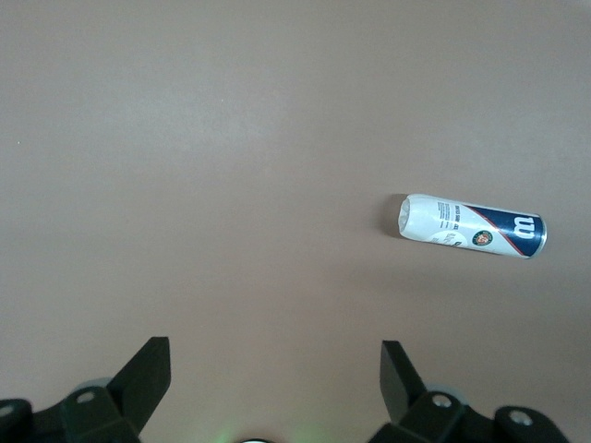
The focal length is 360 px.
What is the longest dimension of the can seen at (472, 226)? I need it in centimetres. close to 22.2cm
Please work out how wide the can seen at (472, 226) is. I need it in centimetres. My estimate is 6.8cm.
